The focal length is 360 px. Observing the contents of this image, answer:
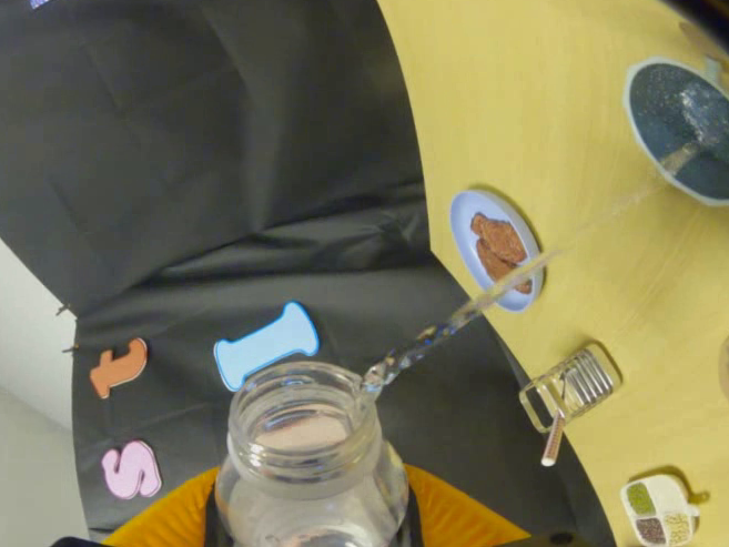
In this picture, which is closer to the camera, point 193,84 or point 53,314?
point 193,84

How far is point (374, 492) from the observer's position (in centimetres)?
8.7

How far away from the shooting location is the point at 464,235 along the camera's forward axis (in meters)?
0.569

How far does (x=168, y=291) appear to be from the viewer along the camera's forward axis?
1103mm

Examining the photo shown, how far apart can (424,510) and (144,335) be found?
3.900ft

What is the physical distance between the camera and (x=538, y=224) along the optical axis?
15.46 inches

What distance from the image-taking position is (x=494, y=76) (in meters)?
0.323

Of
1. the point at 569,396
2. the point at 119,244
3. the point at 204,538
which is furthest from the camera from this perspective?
the point at 119,244

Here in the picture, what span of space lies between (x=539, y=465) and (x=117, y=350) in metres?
1.283

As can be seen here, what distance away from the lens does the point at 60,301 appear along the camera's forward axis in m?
1.127

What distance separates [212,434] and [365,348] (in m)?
0.429

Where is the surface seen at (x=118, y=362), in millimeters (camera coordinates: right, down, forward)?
(-810, 311, 968)

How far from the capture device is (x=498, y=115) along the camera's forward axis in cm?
36.1

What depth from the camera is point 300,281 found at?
0.949m

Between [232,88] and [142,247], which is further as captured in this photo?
[142,247]

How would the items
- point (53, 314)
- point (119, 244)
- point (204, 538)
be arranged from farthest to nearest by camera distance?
point (53, 314) → point (119, 244) → point (204, 538)

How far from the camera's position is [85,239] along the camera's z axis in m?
0.962

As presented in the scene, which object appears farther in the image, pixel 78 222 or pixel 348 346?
pixel 78 222

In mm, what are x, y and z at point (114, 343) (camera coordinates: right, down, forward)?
(-871, 253, 1037)

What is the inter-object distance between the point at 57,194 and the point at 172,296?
568mm

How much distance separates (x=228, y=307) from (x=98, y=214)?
566mm

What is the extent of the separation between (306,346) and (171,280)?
25.66 inches

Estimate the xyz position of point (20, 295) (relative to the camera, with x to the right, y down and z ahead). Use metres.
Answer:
(-1.505, 0.032, 1.072)
